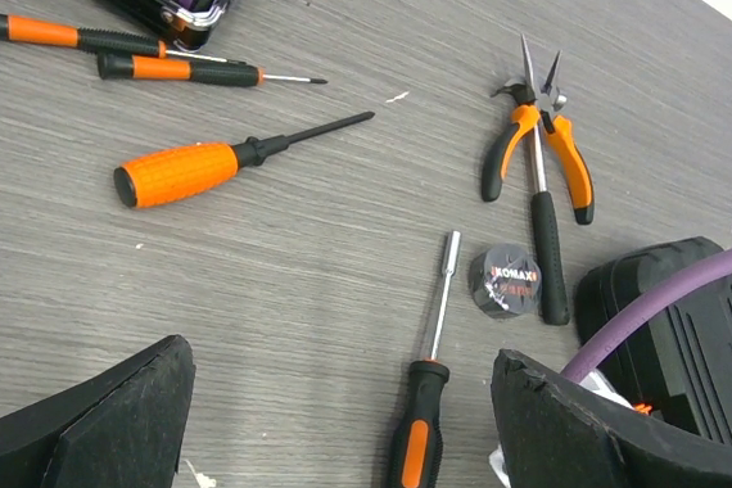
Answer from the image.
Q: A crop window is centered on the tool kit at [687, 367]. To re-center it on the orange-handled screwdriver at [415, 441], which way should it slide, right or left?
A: Left
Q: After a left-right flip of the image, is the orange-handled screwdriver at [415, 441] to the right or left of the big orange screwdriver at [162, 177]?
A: Left
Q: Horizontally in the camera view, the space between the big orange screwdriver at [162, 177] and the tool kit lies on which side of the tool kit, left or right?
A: Left
